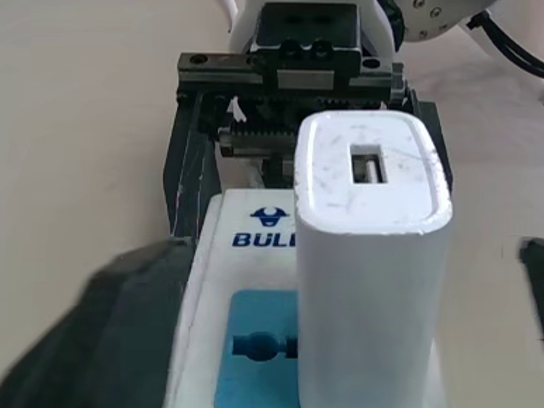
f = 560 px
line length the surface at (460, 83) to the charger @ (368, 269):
25.7 centimetres.
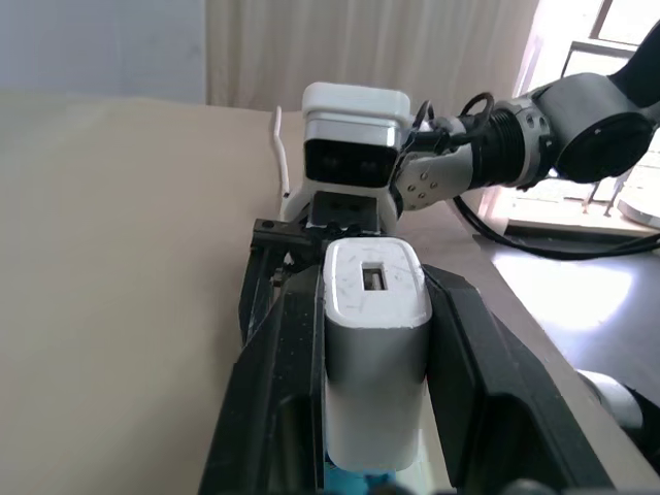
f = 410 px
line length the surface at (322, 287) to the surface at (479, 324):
3.2 centimetres.
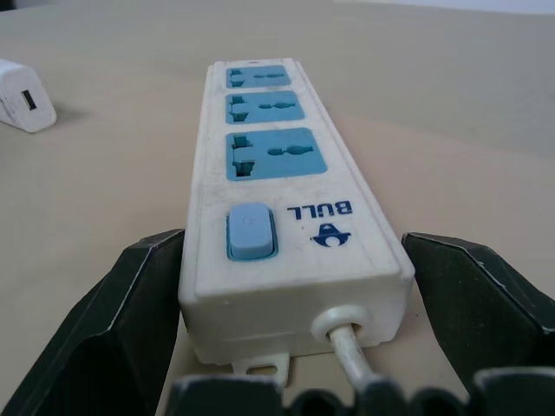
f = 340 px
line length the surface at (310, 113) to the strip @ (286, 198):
6.3 centimetres.
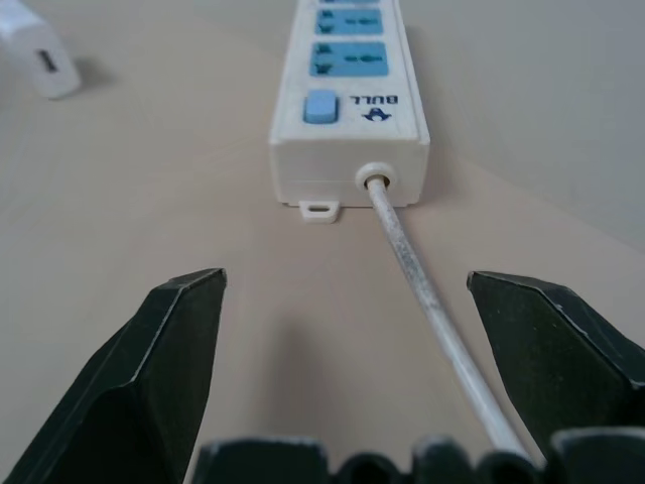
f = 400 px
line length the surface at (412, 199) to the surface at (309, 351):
7.0 centimetres.
